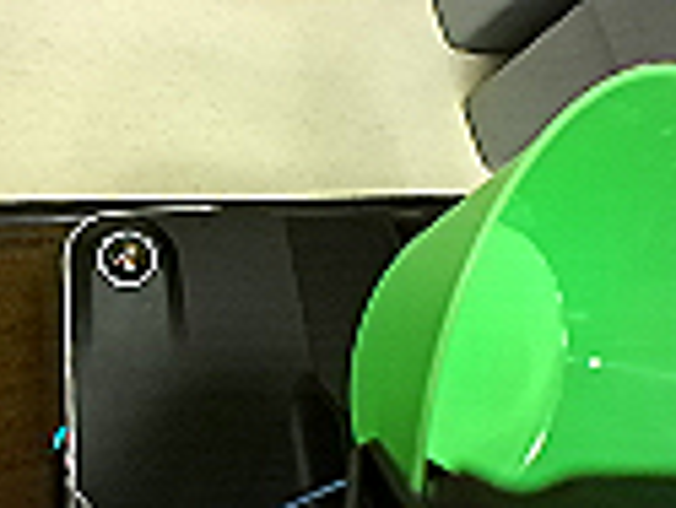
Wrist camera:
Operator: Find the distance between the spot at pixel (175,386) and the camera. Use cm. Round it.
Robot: The depth is 44 centimeters.
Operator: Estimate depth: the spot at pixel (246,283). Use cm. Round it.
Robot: Its depth is about 51 centimeters.
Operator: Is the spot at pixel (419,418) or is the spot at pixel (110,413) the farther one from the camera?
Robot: The more distant is the spot at pixel (110,413).
